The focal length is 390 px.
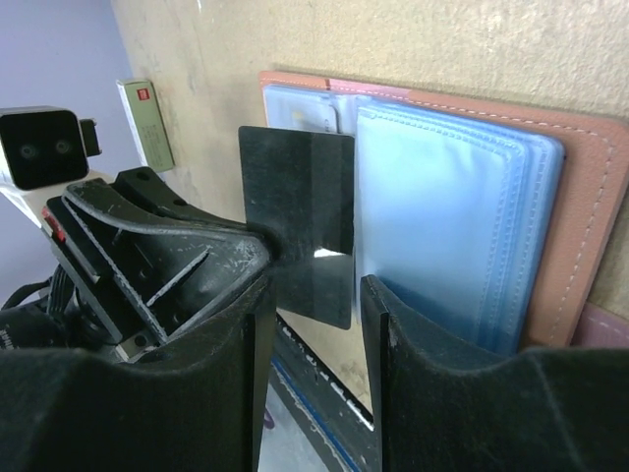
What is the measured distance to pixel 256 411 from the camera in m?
0.101

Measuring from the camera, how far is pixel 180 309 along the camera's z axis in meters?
0.205

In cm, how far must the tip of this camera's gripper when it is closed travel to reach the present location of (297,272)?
2.7

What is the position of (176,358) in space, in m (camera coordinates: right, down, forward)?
(-0.026, 0.021, 0.070)

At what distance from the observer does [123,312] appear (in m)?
0.207

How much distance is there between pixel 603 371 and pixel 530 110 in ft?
0.220

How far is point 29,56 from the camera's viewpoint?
53.7 centimetres

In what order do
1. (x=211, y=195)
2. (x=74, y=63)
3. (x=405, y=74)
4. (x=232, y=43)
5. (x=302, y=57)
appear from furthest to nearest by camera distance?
(x=74, y=63)
(x=211, y=195)
(x=232, y=43)
(x=302, y=57)
(x=405, y=74)

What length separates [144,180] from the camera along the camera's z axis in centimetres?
23.1

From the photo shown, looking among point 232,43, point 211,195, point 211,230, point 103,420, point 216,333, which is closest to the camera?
point 103,420

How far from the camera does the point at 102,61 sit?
0.580 meters

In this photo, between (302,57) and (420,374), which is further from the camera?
(302,57)

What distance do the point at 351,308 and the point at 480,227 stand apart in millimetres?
87

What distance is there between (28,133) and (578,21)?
250 mm

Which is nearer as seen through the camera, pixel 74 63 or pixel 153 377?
pixel 153 377

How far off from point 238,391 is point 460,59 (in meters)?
0.095

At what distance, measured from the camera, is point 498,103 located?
8.9 cm

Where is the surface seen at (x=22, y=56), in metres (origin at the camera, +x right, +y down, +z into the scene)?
(-0.417, -0.258, 0.533)

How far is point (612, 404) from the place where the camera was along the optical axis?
1.23 inches

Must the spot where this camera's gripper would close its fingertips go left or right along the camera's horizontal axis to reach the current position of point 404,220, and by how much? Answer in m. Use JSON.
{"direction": "right", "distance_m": 0.027}

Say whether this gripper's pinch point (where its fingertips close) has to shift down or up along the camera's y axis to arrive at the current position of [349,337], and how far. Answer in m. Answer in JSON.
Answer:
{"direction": "down", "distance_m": 0.037}

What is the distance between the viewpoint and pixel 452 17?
0.094 meters

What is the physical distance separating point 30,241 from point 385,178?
68.8cm

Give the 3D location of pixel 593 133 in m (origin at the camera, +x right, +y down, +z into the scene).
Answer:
(0.052, -0.021, 0.073)

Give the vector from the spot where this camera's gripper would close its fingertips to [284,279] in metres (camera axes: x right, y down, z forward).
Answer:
(-0.016, 0.002, 0.031)

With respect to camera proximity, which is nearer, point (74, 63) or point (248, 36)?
point (248, 36)

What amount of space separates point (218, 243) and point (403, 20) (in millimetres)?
120
